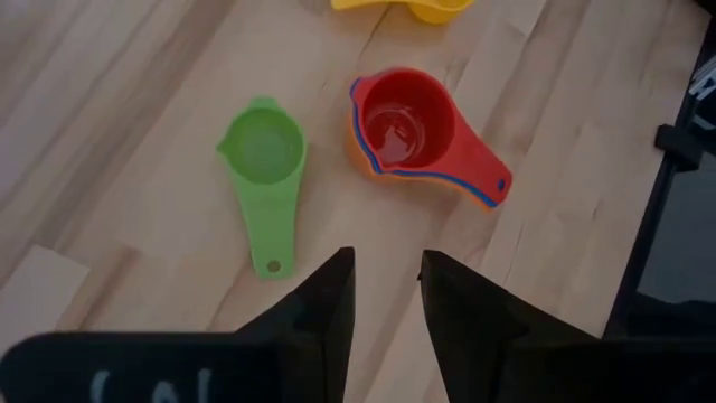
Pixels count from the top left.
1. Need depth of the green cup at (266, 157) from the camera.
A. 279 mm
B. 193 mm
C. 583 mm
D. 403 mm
A.
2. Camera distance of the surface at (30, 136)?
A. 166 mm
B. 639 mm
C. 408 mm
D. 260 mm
D.
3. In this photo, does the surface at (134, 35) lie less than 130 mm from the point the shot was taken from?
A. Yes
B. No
B.
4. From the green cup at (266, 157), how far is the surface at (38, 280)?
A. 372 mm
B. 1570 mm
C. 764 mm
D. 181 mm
D.
